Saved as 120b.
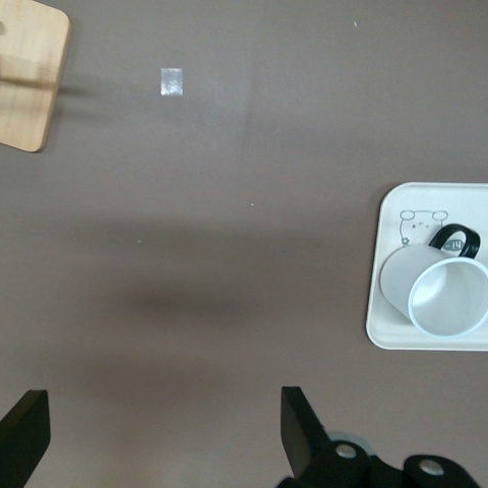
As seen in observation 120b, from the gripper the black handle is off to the right.
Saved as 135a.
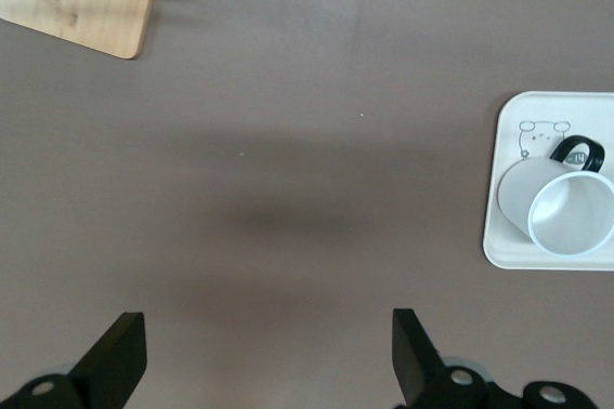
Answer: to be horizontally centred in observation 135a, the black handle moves left.
